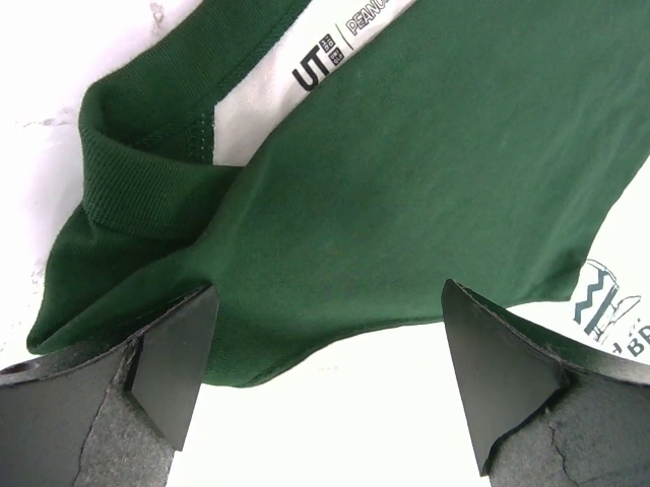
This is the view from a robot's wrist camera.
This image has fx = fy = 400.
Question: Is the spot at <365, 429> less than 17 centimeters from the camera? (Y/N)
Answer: N.

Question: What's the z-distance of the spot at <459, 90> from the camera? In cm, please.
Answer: The spot at <459, 90> sits about 17.8 centimeters away.

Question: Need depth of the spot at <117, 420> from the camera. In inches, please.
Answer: Its depth is about 3.2 inches.

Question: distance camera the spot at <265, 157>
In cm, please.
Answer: 14.3 centimeters from the camera.

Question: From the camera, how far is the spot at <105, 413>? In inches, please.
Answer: Close to 3.1 inches.

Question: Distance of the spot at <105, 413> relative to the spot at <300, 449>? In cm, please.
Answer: Straight line: 15.5 centimeters.

